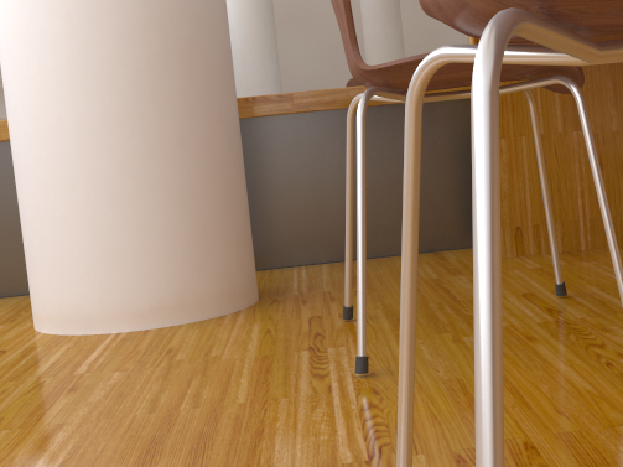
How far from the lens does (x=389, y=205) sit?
2617 millimetres

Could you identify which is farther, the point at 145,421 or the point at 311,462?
the point at 145,421

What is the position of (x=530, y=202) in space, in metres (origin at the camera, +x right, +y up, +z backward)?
(0.48, 0.07, -2.37)

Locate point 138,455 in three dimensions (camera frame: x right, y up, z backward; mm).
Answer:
(-182, -233, -1173)

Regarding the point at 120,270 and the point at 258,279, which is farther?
the point at 258,279

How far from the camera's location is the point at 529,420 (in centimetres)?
113

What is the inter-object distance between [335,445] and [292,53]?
12.5 metres

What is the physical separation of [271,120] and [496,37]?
7.01 feet

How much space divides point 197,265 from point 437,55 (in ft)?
4.26

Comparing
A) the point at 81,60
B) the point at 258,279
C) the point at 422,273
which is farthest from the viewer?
the point at 258,279

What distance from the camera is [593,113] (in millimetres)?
2352

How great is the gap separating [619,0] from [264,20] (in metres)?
8.67

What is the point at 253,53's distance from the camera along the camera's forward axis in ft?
29.5

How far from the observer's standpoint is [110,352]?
5.83ft

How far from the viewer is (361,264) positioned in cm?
142

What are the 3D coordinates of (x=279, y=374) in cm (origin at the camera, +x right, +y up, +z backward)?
(-4, -19, -148)

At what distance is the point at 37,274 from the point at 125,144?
30 cm

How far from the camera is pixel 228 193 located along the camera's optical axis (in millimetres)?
2042

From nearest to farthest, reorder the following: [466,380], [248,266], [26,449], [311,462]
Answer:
[311,462] < [26,449] < [466,380] < [248,266]

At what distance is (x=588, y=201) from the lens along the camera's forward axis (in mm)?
2369

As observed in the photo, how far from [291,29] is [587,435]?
41.2ft

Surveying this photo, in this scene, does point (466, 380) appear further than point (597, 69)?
No

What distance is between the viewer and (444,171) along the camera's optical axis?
261cm
